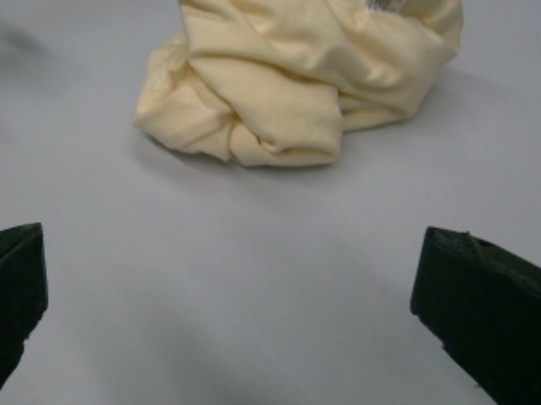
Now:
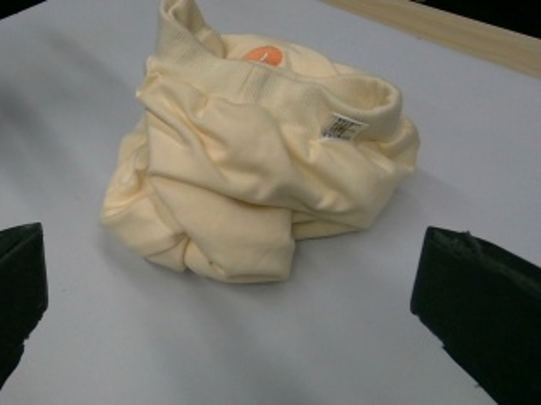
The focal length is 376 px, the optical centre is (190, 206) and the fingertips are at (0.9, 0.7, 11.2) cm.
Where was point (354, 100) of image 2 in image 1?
out of view
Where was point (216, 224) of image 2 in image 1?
[265, 95]
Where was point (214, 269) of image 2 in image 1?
[263, 148]
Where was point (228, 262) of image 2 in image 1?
[280, 132]
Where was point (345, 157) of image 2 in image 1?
[393, 26]
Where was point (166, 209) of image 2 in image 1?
[209, 92]
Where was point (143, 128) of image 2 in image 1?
[176, 30]
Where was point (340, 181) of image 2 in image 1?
[389, 50]
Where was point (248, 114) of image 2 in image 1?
out of view
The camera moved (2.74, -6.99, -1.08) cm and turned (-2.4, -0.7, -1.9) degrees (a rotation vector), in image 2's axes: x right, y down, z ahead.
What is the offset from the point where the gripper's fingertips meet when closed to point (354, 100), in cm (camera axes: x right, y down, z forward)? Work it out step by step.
In image 1: out of view, so can't triangulate
Depth ≈ 20.0 cm
Right of the camera = (x - centre x) * depth / focal length = (354 - 190) * 20.0 / 376 = 8.7 cm
Down from the camera = (y - centre y) * depth / focal length = (100 - 206) * 20.0 / 376 = -5.6 cm
From the fingertips = (right, down, depth) - fingertips = (8.7, -5.6, 20.0) - (0.9, 0.7, 11.2) = (7.8, -6.3, 8.8) cm
If I closed now, would that point be between the fingertips? no
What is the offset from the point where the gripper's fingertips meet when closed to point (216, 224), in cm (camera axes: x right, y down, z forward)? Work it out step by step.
In image 1: (265, 95)
Lens distortion: small
Without the rotation = (265, 95) rotated by (2.4, 0.7, 1.9) degrees = (275, 80)
Parallax in y = 80 - 224 = -144 px
Pixels from centre = 80 - 206 = -126 px
Depth = (focal length * move down - pixels from centre * move ahead) / parallax = (376 * (-6.99) - (-126) * (-1.08)) / (-144) = (-2628.24 - 136.08) / (-144) = -2764.32 / (-144) = 19.2 cm
Right of the camera = (x - centre x) * depth / focal length = (216 - 190) * 19.2 / 376 = 1.3 cm
Down from the camera = (y - centre y) * depth / focal length = (224 - 206) * 19.2 / 376 = 0.9 cm
From the fingertips = (right, down, depth) - fingertips = (1.3, 0.9, 19.2) - (0.9, 0.7, 11.2) = (0.4, 0.2, 8.0) cm
If I closed now, would that point be between the fingertips? no
